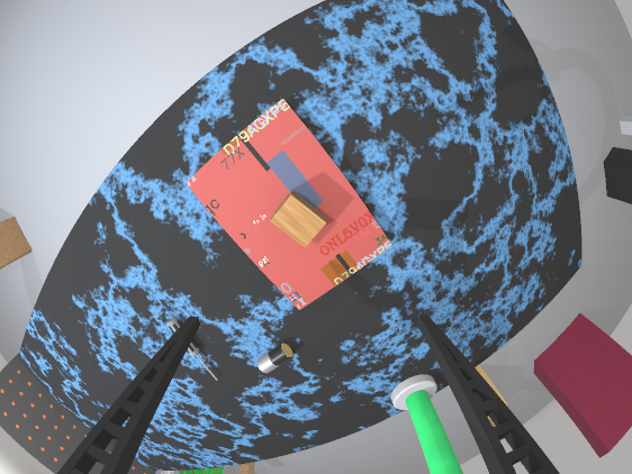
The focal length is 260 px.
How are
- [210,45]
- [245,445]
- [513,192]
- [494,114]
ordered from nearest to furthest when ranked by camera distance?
1. [494,114]
2. [513,192]
3. [245,445]
4. [210,45]

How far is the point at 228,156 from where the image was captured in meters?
0.248

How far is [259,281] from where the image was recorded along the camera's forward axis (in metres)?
0.312

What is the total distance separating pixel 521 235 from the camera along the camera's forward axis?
325mm

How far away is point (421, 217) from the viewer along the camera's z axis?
0.991ft

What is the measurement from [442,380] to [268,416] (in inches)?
13.69

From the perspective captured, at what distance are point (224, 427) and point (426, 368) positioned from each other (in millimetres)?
429

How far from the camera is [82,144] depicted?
0.801 m

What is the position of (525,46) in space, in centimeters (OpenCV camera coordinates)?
(33.6, -29.8, 22.8)

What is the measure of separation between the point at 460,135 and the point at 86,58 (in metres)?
1.533

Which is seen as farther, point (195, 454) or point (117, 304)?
point (195, 454)

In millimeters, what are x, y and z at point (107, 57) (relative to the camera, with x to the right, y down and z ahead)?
(-942, -828, 687)

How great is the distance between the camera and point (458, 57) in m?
0.239

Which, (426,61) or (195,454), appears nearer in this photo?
(426,61)

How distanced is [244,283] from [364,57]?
308mm

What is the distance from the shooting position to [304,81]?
0.243 m

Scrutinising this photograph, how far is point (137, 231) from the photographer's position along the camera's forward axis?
27.9cm
